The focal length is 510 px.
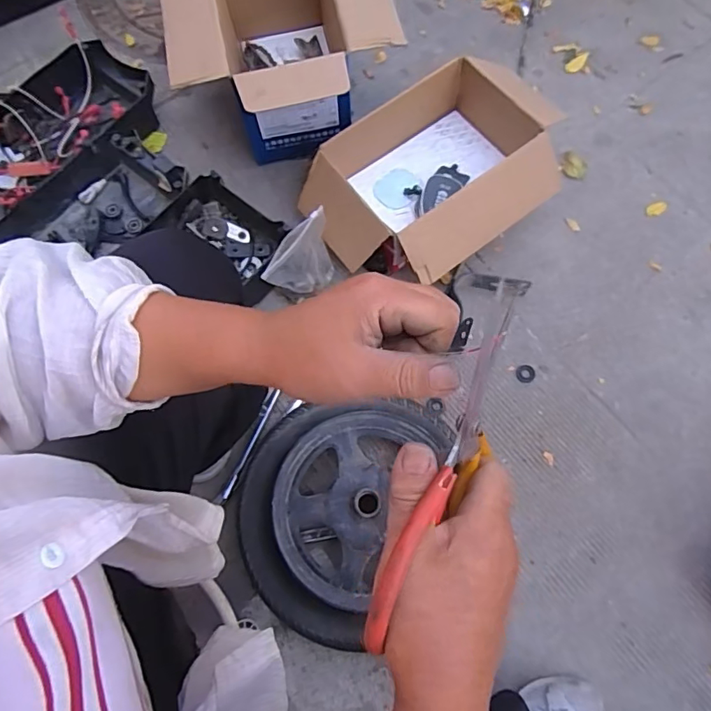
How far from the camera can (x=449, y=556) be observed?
0.24 metres

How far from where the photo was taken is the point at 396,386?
24.9 centimetres

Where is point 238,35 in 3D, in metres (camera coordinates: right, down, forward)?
(-0.246, -0.672, 1.066)

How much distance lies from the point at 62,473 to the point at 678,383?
2.866ft

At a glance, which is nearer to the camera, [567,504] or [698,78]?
[567,504]

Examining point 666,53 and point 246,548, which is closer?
point 246,548

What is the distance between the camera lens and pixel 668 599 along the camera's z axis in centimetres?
72.7

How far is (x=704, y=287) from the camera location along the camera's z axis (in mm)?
886

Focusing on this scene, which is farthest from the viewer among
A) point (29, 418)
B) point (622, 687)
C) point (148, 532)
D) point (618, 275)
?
point (618, 275)

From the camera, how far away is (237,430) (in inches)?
28.13

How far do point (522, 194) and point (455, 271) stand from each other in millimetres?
163

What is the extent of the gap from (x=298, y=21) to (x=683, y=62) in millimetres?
811

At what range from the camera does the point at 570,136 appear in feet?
3.20

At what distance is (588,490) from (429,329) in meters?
0.64

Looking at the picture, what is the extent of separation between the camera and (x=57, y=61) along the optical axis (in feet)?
3.34

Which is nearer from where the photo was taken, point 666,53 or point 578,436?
point 578,436

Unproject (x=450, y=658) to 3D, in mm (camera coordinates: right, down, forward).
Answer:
(43, 137, 229)

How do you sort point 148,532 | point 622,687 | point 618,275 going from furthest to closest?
1. point 618,275
2. point 622,687
3. point 148,532

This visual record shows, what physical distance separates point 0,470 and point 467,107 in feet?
3.08

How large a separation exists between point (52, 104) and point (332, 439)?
92.1 cm

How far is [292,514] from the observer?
71.8 centimetres

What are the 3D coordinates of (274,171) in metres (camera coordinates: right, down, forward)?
(-0.155, -0.355, 0.977)

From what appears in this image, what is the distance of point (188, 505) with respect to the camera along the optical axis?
1.588 feet
